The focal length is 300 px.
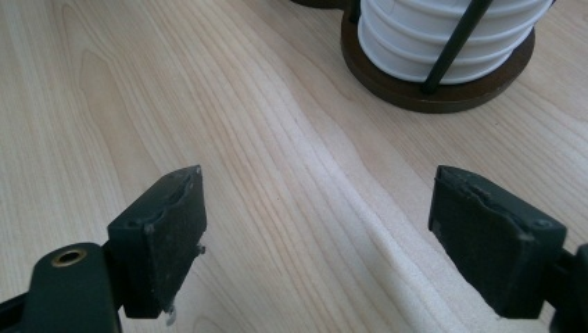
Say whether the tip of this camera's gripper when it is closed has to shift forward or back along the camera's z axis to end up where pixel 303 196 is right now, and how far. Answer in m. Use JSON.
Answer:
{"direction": "forward", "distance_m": 0.045}

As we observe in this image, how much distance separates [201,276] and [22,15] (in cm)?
25.9

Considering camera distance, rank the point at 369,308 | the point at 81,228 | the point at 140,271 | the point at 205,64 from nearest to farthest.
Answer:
1. the point at 140,271
2. the point at 369,308
3. the point at 81,228
4. the point at 205,64

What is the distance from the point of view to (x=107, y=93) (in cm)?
19.9

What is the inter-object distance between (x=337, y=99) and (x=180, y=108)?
9.7 cm

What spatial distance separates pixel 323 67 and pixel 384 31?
0.048 meters

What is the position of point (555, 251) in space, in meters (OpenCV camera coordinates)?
(0.053, 0.017, 0.061)

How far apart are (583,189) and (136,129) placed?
242 mm

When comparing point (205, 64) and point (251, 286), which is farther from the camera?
point (205, 64)

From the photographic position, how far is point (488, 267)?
0.070 metres

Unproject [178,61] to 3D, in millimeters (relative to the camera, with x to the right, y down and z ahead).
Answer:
(-78, -70, 203)

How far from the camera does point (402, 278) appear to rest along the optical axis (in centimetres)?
13.8

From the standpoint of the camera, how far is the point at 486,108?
0.545 ft

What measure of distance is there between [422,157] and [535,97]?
0.074 metres

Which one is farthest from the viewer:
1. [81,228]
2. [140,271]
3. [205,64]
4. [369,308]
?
[205,64]

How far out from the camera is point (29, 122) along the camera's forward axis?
197 mm

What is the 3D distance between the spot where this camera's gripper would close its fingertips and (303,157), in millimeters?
55

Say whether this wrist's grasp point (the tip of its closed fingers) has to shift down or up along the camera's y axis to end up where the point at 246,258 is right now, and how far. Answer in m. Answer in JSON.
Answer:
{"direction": "down", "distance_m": 0.039}

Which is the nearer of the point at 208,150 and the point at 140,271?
the point at 140,271

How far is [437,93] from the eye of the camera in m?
0.160

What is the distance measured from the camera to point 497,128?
161 mm

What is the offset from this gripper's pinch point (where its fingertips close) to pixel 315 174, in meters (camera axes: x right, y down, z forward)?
(0.003, -0.002, 0.050)

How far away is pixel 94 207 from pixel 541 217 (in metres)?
0.195

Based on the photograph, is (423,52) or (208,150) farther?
(208,150)

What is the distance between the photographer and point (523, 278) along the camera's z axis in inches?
2.47

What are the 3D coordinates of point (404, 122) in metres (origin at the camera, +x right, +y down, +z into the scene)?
(0.062, -0.024, 0.168)

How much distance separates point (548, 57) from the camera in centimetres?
17.5
